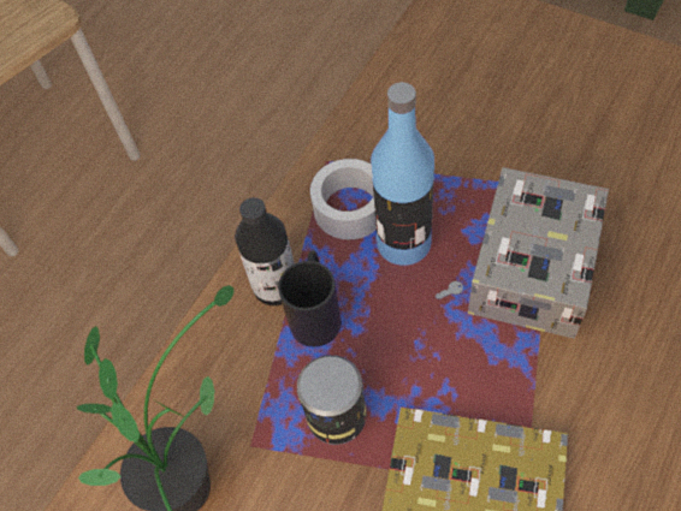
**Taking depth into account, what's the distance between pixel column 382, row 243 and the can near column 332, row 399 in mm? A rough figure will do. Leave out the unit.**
268

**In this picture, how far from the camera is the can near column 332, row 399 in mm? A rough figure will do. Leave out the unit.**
893

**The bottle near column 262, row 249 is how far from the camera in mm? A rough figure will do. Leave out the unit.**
970

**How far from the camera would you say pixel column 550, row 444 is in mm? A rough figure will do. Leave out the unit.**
943

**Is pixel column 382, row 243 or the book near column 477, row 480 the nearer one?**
book near column 477, row 480

